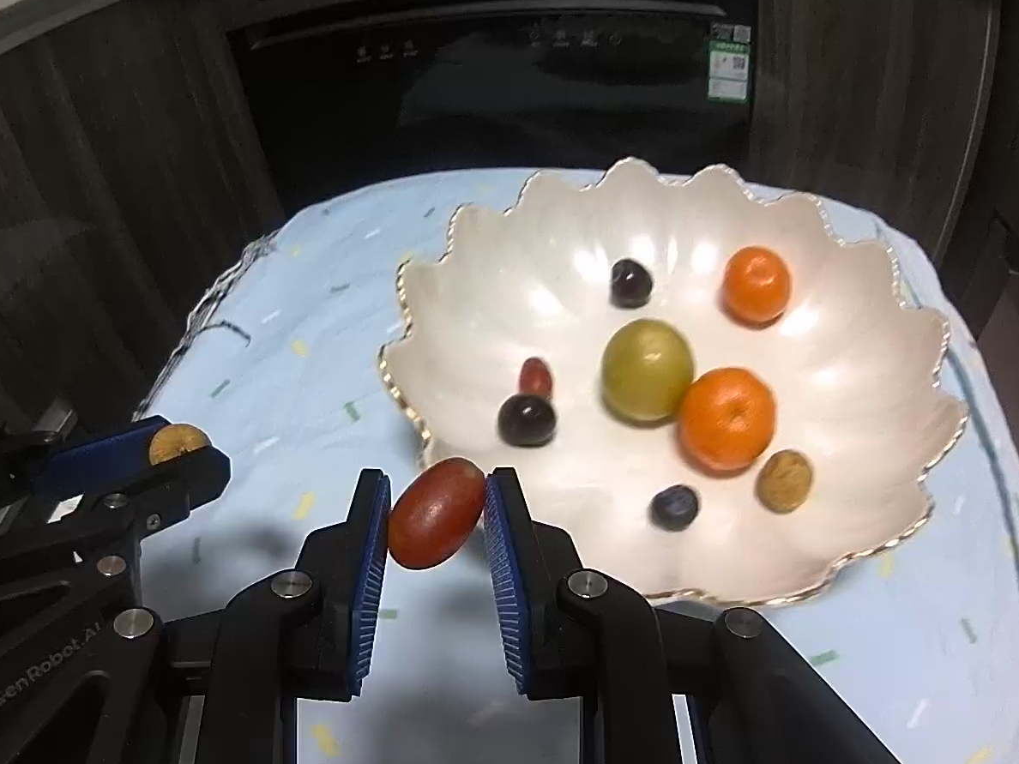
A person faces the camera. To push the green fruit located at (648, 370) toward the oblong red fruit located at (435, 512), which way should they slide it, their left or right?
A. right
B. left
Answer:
A
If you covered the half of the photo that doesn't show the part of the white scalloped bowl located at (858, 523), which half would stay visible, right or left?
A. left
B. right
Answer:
B
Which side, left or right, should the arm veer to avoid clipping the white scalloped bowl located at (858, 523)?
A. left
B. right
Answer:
A
